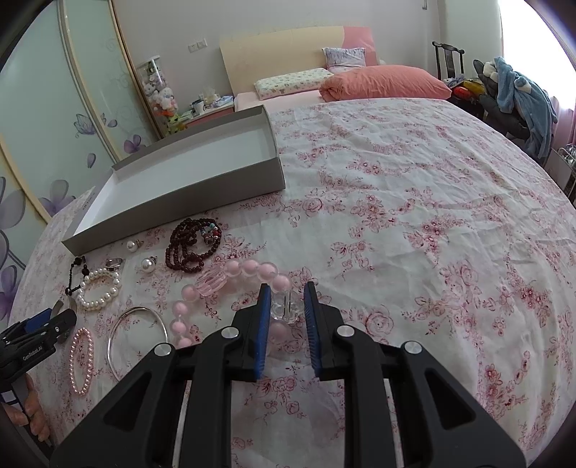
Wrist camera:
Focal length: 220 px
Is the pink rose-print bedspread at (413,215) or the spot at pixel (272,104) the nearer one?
pink rose-print bedspread at (413,215)
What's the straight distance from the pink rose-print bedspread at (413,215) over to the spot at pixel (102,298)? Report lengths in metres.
0.29
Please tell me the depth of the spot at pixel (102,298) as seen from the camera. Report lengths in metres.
0.15
